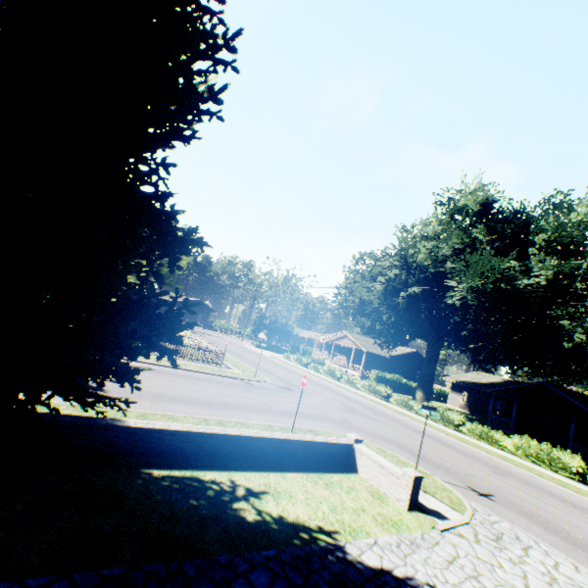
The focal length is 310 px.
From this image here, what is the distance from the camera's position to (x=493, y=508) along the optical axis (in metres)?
10.4

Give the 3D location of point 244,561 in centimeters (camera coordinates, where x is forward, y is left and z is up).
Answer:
(515, 83, -448)

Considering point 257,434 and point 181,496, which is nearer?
point 181,496

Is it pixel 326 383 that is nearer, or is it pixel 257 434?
pixel 257 434

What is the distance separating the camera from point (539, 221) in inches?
1131

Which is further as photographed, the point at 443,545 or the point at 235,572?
the point at 443,545

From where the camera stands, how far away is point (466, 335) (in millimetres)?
29598

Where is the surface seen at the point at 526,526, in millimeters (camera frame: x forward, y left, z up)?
(9594, -7203, -7240)

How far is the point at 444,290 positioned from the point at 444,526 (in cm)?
2372

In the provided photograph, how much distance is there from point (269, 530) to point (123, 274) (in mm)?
6026

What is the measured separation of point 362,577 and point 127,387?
1103 centimetres

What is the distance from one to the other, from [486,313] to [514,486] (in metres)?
15.3

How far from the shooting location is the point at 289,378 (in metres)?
28.4

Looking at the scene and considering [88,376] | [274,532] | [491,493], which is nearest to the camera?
[88,376]

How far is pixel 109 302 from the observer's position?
5.39 m

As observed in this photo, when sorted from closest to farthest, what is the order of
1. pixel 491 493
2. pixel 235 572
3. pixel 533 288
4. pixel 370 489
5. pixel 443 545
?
1. pixel 235 572
2. pixel 443 545
3. pixel 370 489
4. pixel 491 493
5. pixel 533 288

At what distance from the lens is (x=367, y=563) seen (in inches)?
232

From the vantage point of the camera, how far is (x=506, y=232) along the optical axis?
26.7 metres

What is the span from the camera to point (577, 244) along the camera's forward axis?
88.0ft

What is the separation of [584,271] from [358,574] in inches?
1095

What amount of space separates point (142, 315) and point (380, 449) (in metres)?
12.2

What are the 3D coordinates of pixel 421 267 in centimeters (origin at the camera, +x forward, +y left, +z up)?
(2948, -1195, 244)

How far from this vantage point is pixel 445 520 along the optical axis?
8.37 metres
